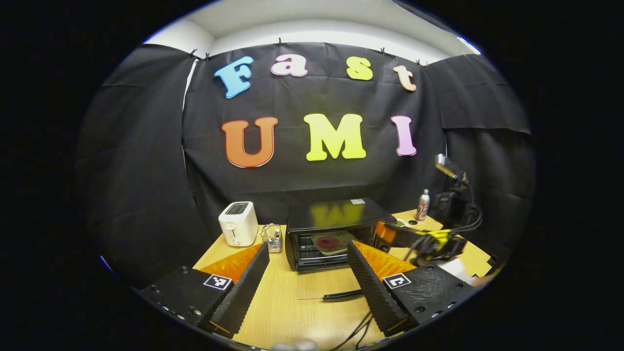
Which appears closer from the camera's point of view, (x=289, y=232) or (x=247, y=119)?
(x=289, y=232)

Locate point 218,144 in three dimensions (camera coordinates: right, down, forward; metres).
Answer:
(-0.497, -0.217, 0.723)

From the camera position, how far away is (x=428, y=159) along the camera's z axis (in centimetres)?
86.8

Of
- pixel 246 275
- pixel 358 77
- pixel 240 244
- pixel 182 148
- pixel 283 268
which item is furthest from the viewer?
pixel 358 77

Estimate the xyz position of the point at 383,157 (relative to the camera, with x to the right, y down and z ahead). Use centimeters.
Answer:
(43.4, -14.6, 83.3)

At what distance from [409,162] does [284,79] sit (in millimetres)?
960

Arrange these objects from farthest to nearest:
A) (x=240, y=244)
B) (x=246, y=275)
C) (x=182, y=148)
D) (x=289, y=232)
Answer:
(x=182, y=148), (x=240, y=244), (x=289, y=232), (x=246, y=275)

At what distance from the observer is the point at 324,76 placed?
737 mm

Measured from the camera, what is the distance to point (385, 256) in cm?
10.3

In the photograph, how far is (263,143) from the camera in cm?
76.5

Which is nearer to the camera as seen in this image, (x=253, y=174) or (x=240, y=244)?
(x=240, y=244)

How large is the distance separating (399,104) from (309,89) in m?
0.604

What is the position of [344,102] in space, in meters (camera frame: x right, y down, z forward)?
(0.203, -0.508, 0.787)

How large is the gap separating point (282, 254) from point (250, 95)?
89.7 centimetres

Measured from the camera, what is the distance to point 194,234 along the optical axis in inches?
26.59

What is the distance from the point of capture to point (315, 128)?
791mm

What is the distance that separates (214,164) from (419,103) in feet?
4.686

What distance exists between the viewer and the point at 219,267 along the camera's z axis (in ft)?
0.268

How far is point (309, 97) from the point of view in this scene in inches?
29.68

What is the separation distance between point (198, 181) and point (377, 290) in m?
0.957

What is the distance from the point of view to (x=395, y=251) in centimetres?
46.0

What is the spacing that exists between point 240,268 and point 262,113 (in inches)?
32.69

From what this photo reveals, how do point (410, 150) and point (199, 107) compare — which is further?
point (410, 150)
